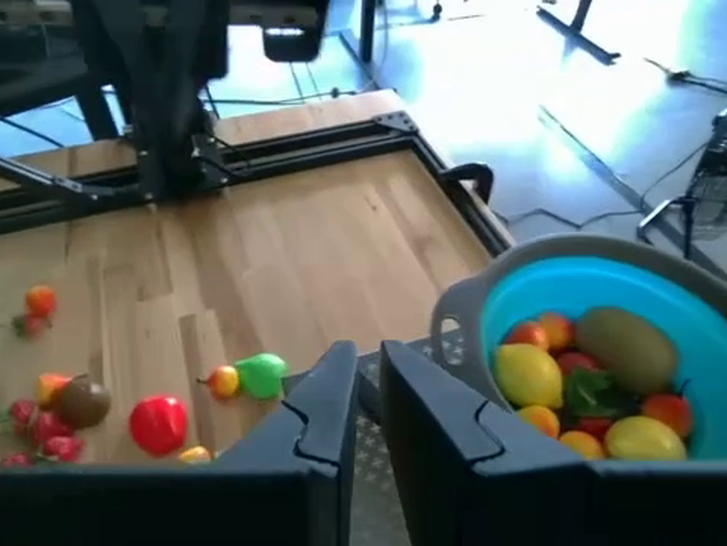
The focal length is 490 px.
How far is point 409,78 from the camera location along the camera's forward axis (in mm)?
2718

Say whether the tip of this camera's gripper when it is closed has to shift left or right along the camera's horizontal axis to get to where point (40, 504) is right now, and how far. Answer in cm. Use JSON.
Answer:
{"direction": "left", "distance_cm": 2.5}

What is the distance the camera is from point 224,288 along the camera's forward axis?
0.602m

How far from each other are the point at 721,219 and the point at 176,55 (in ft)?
6.730

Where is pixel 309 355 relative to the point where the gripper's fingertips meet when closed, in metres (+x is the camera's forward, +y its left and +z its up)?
(0.438, 0.064, -0.074)

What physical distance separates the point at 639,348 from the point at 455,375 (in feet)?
0.490

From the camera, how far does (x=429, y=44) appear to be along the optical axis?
2.984m

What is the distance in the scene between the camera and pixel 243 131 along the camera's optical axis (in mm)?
817

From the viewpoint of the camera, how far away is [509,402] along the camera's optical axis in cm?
35.3

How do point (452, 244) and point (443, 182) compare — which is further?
point (443, 182)

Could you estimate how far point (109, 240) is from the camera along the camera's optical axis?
64.5cm

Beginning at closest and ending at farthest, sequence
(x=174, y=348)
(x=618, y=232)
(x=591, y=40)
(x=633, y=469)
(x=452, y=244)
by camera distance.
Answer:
(x=633, y=469) → (x=174, y=348) → (x=452, y=244) → (x=618, y=232) → (x=591, y=40)

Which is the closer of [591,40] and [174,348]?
[174,348]

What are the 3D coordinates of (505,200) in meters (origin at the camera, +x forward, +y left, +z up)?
(2.075, -0.581, 0.298)

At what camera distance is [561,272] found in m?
0.386

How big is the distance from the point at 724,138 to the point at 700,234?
35.0 centimetres

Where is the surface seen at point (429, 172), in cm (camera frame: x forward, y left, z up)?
(77.4, -10.1, 15.7)

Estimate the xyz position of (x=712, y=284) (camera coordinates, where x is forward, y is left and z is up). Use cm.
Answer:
(35.7, -24.3, -0.8)

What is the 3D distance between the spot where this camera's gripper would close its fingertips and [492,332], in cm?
27.3

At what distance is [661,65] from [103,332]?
332.7 centimetres

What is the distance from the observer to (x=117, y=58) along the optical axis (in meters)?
0.224

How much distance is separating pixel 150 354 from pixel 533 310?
1.325 ft

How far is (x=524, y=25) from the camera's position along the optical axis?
10.579 feet

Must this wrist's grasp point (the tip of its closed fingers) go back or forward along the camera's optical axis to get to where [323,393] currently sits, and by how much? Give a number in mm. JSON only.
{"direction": "back", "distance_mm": 33}

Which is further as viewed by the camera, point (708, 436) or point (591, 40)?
point (591, 40)

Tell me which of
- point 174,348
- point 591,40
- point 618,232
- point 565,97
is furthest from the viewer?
point 591,40

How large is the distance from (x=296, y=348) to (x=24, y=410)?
0.278 metres
